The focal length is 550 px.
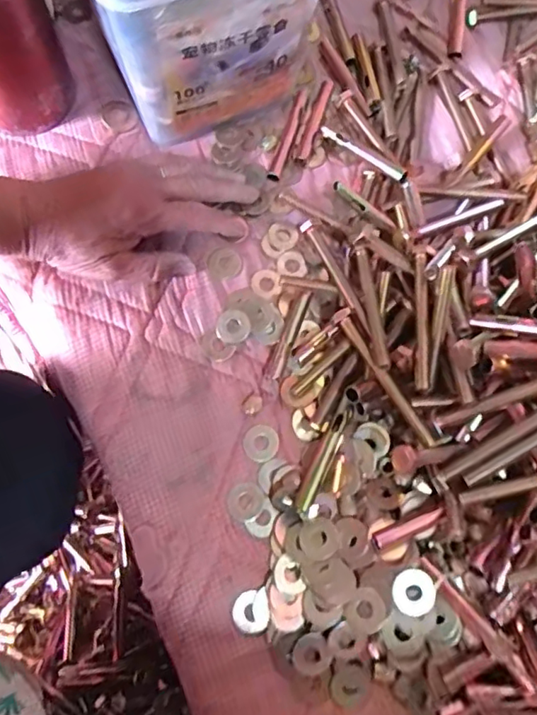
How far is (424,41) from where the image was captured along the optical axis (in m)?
0.46

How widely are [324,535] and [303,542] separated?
0.57 inches

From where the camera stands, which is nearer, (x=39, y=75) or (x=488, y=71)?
(x=39, y=75)

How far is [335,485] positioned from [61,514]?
0.679 ft

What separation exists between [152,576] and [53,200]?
0.860 feet

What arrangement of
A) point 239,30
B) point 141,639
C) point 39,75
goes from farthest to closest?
1. point 141,639
2. point 39,75
3. point 239,30

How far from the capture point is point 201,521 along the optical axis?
0.37 meters

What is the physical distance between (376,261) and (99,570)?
494 millimetres

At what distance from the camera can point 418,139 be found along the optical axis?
1.436 ft

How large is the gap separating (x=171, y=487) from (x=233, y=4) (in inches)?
12.13

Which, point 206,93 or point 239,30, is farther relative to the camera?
point 206,93

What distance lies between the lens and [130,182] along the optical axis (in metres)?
0.38

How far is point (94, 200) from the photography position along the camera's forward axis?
370 mm

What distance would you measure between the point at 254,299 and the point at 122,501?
166mm

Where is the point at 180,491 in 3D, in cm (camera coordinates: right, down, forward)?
(-5.9, 8.7, 37.6)

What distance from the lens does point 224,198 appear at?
0.40 meters

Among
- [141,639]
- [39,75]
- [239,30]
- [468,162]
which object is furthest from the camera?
[141,639]

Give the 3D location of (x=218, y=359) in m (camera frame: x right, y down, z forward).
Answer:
(-0.036, -0.001, 0.399)

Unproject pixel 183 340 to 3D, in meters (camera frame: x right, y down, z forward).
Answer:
(-0.062, -0.015, 0.402)

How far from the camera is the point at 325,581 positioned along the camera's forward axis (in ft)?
1.17

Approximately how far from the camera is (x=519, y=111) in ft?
1.46

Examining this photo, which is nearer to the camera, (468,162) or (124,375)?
(124,375)

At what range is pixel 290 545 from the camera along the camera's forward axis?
36.8 centimetres
